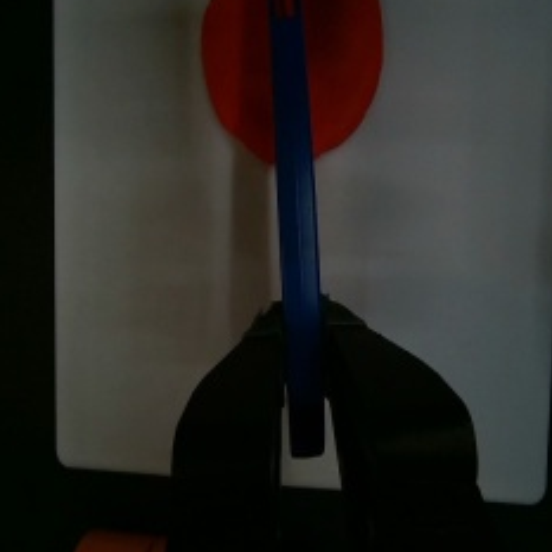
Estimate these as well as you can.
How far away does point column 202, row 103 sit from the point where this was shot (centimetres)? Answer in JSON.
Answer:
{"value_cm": 19.7}
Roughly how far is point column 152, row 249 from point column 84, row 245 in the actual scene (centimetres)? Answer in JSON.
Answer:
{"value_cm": 3.8}
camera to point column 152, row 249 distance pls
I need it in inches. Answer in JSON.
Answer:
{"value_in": 7.8}
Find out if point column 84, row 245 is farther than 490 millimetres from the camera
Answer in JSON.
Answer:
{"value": false}
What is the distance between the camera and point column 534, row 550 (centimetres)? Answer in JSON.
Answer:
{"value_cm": 18.9}
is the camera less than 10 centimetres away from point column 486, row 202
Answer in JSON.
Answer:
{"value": false}
